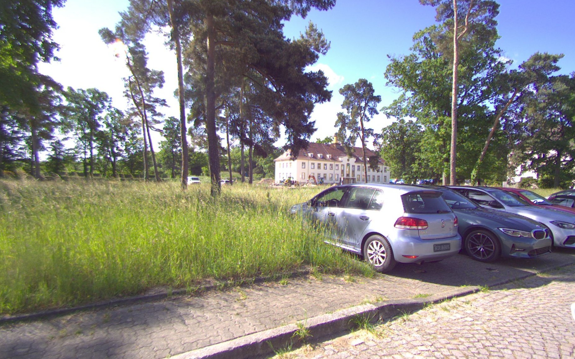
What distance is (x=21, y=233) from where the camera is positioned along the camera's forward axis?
3694 mm

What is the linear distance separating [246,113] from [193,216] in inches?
158

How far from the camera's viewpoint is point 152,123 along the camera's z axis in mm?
53488

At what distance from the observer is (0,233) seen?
11.8 feet

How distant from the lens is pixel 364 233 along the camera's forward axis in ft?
18.7

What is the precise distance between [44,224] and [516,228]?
25.5ft

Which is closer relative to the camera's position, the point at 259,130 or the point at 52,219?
the point at 52,219

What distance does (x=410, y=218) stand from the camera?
507 cm

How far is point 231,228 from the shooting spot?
507 cm

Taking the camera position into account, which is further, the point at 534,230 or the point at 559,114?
the point at 559,114

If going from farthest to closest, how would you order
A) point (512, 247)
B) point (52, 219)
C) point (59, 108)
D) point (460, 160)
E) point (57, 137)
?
1. point (57, 137)
2. point (460, 160)
3. point (59, 108)
4. point (512, 247)
5. point (52, 219)

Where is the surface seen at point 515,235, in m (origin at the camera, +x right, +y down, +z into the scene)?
(4.32, 1.02, 5.84)

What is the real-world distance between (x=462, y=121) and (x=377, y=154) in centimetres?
1544

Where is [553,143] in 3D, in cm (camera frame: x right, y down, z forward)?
(4399, -569, 5125)

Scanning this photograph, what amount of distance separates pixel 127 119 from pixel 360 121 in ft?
140

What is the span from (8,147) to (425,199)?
294ft

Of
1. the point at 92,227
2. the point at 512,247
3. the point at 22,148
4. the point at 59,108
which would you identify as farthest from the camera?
the point at 22,148

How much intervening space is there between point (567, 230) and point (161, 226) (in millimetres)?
9004

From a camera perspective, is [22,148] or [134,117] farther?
[22,148]

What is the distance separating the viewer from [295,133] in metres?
10.5

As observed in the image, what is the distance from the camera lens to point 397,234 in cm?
497

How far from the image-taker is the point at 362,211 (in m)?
5.56

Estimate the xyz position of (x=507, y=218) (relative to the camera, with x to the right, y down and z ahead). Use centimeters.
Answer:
(440, 74, 618)
